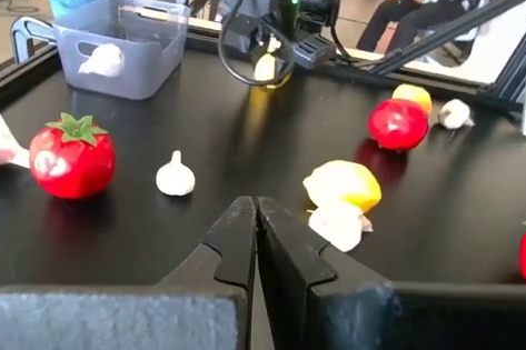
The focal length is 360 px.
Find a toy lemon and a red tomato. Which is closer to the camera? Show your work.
Toy lemon: pixel (341, 181), depth: about 32.6 cm
Red tomato: pixel (72, 159), depth: about 28.2 cm
Comparison: 28.2 < 32.6
Closer: red tomato
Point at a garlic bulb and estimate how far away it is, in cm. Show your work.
Position in the image: (174, 177)
Endpoints: (165, 164), (184, 194)
Size in pixels = sqrt((184 - 165)^2 + (194 - 164)^2) = 36 px
True size: about 3.3 cm
Depth = focal length * true size / size in pixels = 360 * 3.3 / 36 = 33.0 cm
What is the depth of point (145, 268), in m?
0.27
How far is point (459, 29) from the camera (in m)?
0.57
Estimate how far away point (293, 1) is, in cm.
43.8
